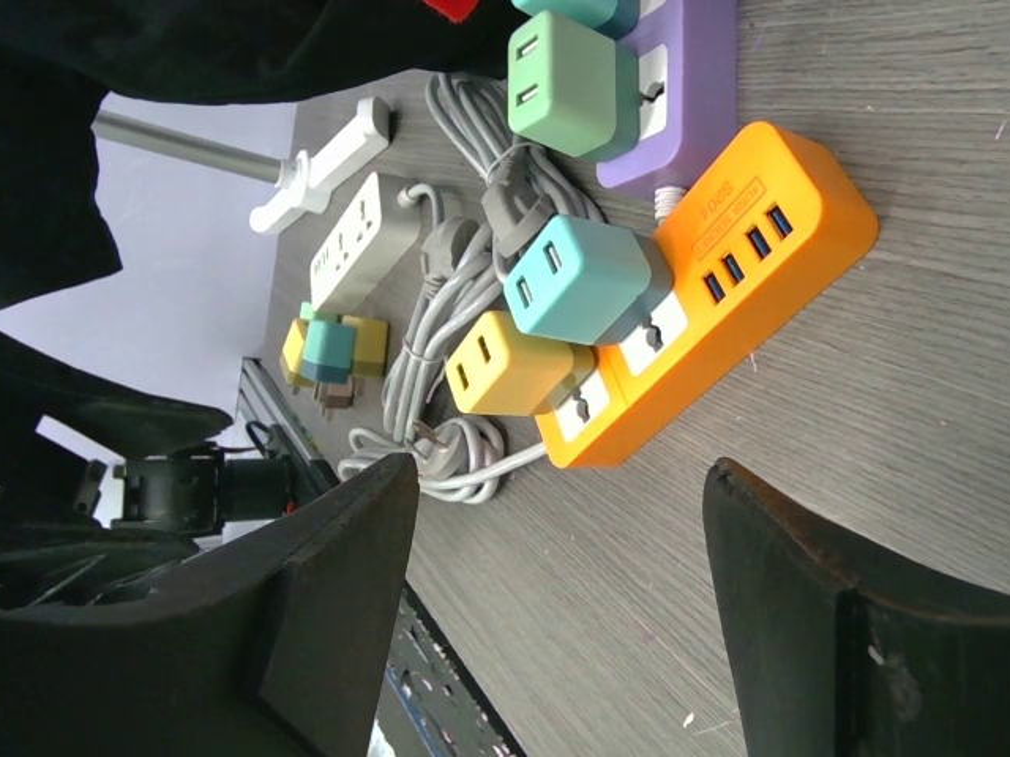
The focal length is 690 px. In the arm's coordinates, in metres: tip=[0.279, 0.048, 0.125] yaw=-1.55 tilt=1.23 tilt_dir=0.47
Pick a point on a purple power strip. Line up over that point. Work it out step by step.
Purple power strip: pixel (693, 71)
Spot straight below the gripper: (838, 473)
Gap right in the picture ~ -0.032 m
Gap up in the picture ~ 0.148 m
Picture right, in the arm's axes = (cos(yaw), sin(yaw)) = (cos(-1.55), sin(-1.55)) = (0.021, -1.000)
Picture up, in the arm's axes = (-sin(yaw), cos(yaw)) = (1.000, 0.021)
Move = gap right * picture right + gap up * picture up = -0.032 * (0.021, -1.000) + 0.148 * (1.000, 0.021) = (0.147, 0.035) m
Target = tip + move = (0.279, 0.048) + (0.147, 0.035) = (0.426, 0.083) m
Distance to move = sqrt(0.147**2 + 0.035**2) = 0.151 m
Already lined up (within 0.02 m)? 0.151 >= 0.02, so no
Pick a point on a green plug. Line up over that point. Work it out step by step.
Green plug: pixel (572, 71)
Spot straight below the gripper: (838, 473)
Gap right in the picture ~ -0.053 m
Gap up in the picture ~ 0.141 m
Picture right, in the arm's axes = (cos(yaw), sin(yaw)) = (cos(-1.55), sin(-1.55)) = (0.021, -1.000)
Picture up, in the arm's axes = (-sin(yaw), cos(yaw)) = (1.000, 0.021)
Move = gap right * picture right + gap up * picture up = -0.053 * (0.021, -1.000) + 0.141 * (1.000, 0.021) = (0.140, 0.056) m
Target = tip + move = (0.279, 0.048) + (0.140, 0.056) = (0.419, 0.104) m
Distance to move = sqrt(0.140**2 + 0.056**2) = 0.151 m
Already lined up (within 0.02 m)? 0.151 >= 0.02, so no
